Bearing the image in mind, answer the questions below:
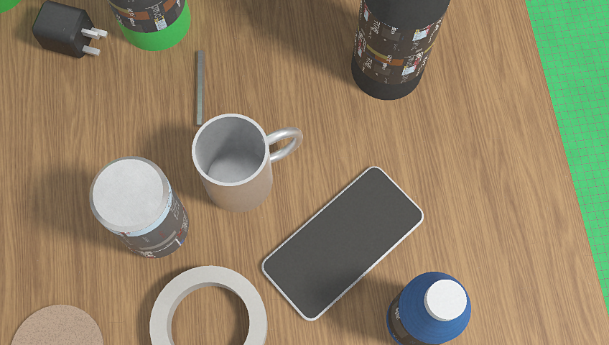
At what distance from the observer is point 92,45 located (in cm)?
76.7

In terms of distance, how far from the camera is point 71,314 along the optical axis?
677mm

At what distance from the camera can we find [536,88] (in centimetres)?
75.5

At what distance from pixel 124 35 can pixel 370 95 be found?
27.1 cm

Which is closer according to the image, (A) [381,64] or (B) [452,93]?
(A) [381,64]

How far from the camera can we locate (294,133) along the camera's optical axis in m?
0.660

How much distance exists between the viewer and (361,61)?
70.2cm

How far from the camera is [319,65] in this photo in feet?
2.497

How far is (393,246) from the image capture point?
0.695 meters

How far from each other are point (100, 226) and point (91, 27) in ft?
0.704

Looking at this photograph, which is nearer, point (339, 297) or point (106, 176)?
point (106, 176)

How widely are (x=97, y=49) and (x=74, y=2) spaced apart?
74 millimetres

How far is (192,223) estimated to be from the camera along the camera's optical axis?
0.708 metres

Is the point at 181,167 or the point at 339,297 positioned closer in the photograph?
the point at 339,297

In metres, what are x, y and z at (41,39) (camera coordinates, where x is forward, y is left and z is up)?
(0.733, 0.270, 0.137)

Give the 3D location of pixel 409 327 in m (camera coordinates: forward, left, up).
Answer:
(0.576, -0.085, -0.125)

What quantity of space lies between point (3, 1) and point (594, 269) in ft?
2.192

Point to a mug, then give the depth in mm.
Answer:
[238,159], 725 mm
